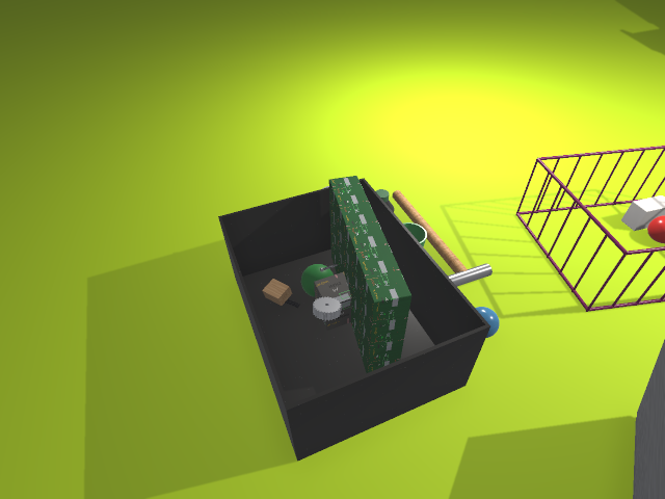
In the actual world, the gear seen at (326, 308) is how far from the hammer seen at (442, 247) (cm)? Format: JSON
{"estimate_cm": 34.4}
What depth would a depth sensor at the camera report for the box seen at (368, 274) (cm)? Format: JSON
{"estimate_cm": 58.8}
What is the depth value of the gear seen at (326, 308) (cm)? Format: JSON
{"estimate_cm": 67.9}
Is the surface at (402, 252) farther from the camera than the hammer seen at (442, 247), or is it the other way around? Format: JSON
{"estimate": "hammer seen at (442, 247)"}
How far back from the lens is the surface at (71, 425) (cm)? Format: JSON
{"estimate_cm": 65.1}
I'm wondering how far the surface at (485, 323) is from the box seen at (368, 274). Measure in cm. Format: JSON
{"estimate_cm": 17.7}
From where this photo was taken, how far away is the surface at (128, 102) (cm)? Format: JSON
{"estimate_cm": 152.0}
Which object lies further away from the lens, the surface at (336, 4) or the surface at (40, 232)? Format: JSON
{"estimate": "surface at (336, 4)"}
